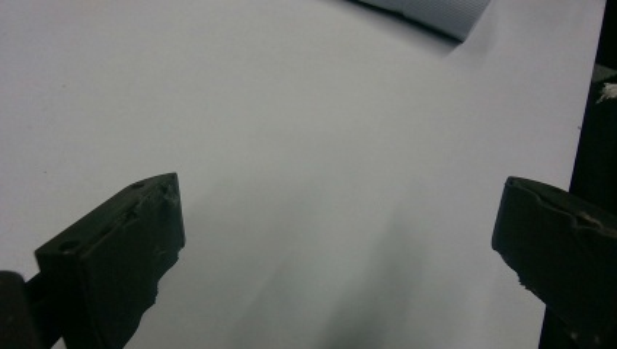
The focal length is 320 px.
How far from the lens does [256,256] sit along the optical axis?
0.141 meters

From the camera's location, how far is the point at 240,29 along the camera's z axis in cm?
23.8

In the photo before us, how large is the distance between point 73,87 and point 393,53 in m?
0.215

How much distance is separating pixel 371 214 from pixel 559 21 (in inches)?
11.25

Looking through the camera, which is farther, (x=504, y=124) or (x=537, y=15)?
(x=537, y=15)

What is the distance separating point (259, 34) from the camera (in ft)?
0.775

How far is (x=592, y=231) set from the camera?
0.062m

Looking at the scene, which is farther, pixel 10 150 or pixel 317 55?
pixel 317 55

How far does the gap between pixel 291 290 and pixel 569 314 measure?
0.094m

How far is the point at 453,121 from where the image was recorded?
0.200 m

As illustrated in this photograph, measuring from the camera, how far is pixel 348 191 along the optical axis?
164 mm

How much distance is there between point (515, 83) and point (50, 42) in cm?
32.7

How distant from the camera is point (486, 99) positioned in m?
0.215

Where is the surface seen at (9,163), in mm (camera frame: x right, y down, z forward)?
(-150, -6, 158)

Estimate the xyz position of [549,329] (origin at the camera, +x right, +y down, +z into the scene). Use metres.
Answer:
(0.102, 0.066, 0.133)

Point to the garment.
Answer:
(438, 10)

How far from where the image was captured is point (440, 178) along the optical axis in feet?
0.570

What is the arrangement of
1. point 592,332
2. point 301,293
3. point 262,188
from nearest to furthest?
point 592,332 → point 301,293 → point 262,188
